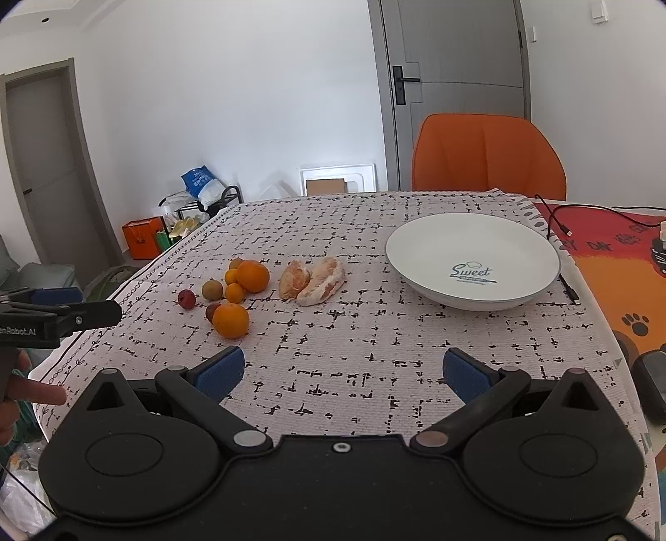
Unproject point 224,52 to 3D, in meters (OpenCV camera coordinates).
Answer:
(-0.752, -1.427, 1.514)

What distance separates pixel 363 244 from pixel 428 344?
0.208 meters

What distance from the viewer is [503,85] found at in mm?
1345

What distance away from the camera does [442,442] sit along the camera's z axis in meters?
0.055

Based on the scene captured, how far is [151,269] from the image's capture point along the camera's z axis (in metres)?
0.475

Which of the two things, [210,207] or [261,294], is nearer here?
[261,294]

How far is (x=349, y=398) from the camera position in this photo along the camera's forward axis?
230 mm

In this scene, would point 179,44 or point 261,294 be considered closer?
point 261,294

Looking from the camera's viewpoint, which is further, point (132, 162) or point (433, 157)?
point (132, 162)

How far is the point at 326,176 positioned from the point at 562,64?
58.79 inches

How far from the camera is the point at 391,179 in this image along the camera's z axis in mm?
1798

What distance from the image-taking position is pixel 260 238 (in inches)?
20.13

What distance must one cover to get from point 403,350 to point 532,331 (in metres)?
0.130

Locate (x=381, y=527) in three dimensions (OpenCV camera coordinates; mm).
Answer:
(6, 38, 35)

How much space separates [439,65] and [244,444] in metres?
1.865

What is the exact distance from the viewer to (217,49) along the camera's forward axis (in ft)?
4.934

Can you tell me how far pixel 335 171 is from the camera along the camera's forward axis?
6.019 ft

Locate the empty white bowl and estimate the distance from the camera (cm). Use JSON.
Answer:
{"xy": [472, 258], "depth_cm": 37.2}
